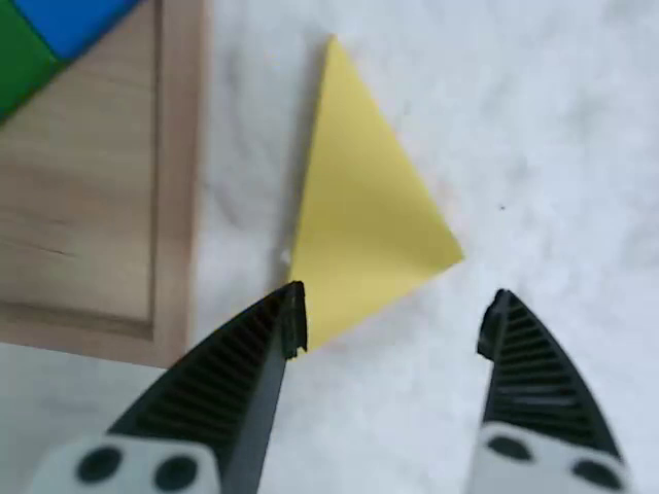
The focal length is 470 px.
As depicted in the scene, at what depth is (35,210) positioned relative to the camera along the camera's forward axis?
0.150 metres

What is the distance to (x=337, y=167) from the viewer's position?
0.142m

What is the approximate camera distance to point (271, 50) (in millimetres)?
133

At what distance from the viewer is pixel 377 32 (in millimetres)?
129

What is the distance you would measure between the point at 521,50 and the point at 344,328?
3.87 inches

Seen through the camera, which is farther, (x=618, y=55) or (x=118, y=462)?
(x=618, y=55)

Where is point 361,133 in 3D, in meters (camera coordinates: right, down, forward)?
(0.011, -0.032, 0.138)

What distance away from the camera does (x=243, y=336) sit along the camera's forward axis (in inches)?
4.27

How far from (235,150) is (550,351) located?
0.099 metres

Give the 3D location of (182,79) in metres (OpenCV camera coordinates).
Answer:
(-0.040, -0.046, 0.134)

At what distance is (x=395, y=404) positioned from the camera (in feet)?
0.540

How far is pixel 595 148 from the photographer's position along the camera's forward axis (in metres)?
0.133

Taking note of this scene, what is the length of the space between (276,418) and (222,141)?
100 millimetres

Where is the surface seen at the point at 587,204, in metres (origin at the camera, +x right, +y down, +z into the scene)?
(0.077, -0.010, 0.138)

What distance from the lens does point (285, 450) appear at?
0.174 metres

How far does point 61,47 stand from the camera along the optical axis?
0.434ft

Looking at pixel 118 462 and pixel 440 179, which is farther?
pixel 440 179

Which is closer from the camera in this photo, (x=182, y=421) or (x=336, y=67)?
(x=182, y=421)

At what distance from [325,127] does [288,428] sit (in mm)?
108

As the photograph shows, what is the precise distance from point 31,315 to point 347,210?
11.4cm

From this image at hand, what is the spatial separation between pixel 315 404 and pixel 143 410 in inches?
3.53
